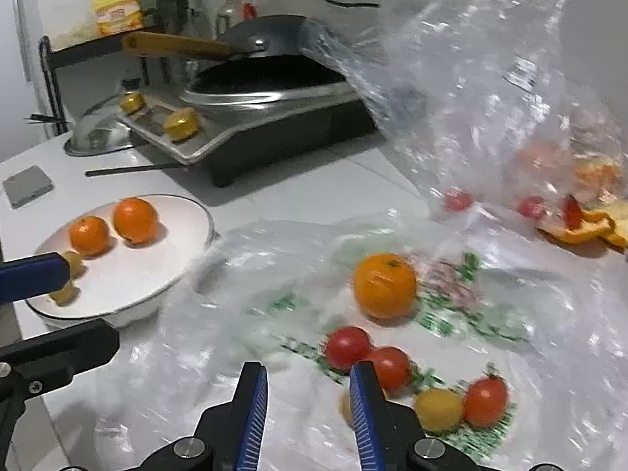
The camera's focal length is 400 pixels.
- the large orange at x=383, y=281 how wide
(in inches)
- 1.7 inches.
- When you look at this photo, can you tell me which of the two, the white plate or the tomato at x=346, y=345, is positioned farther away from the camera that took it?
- The white plate.
